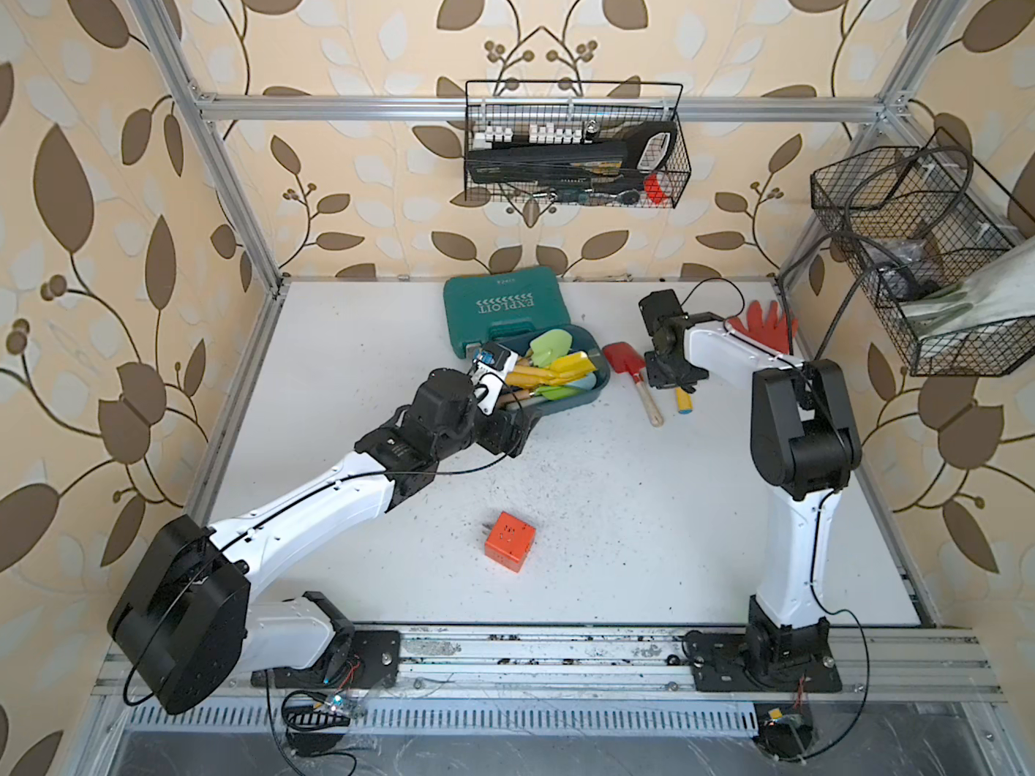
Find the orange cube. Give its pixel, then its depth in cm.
(510, 540), 80.8 cm
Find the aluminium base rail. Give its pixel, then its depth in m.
(556, 661), 0.765 m
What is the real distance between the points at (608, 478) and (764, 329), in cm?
50.1
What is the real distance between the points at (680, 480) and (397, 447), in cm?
54.8
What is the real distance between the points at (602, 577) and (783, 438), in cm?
40.6
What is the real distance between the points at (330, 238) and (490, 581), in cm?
76.9
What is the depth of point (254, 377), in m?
1.087
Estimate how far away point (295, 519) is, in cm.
49.0
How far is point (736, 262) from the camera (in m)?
1.214
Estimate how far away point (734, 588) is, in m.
0.821
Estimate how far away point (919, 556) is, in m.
0.880
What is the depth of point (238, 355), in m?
1.156
